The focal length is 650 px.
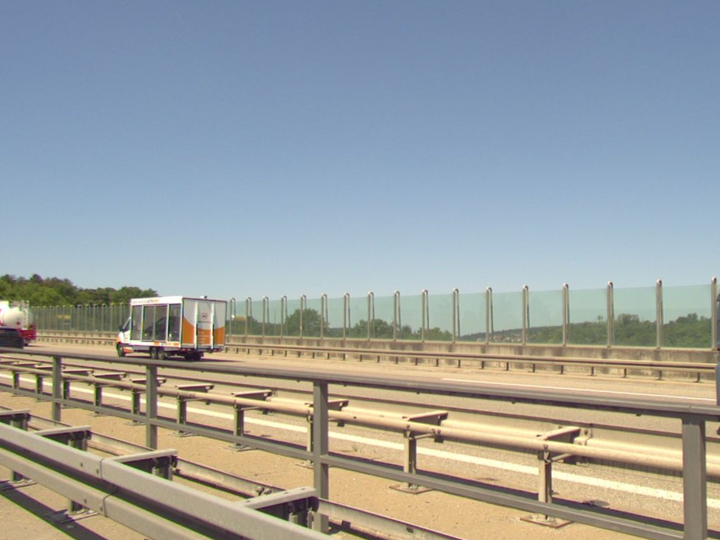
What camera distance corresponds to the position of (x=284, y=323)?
1594 inches

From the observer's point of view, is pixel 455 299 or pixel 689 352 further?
pixel 455 299

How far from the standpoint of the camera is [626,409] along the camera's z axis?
13.1 metres

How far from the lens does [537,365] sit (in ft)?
81.8

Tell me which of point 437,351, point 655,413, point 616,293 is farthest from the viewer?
point 437,351

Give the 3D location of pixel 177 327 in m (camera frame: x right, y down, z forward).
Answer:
(-8.49, 2.68, 31.68)

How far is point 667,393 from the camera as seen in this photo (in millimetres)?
17999

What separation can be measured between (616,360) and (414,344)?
10894 millimetres

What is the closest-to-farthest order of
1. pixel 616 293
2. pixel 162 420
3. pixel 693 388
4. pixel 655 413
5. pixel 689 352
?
pixel 162 420, pixel 655 413, pixel 693 388, pixel 689 352, pixel 616 293

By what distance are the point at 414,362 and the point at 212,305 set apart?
9.78m

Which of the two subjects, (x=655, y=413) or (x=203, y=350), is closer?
(x=655, y=413)

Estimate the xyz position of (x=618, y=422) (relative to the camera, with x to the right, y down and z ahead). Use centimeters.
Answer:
(452, 257, 1074)

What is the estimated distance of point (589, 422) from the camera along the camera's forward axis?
1083cm

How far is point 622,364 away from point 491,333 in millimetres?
7185

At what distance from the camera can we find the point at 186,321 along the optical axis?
106 feet

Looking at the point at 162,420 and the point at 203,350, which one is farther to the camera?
the point at 203,350

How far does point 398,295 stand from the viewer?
33198mm

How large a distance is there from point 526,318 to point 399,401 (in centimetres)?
1423

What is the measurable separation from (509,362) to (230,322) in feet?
42.2

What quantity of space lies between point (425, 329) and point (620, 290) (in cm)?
1027

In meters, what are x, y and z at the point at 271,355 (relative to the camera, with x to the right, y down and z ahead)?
(-5.41, 5.18, 41.03)

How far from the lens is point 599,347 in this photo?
24.4m

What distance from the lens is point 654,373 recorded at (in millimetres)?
22499
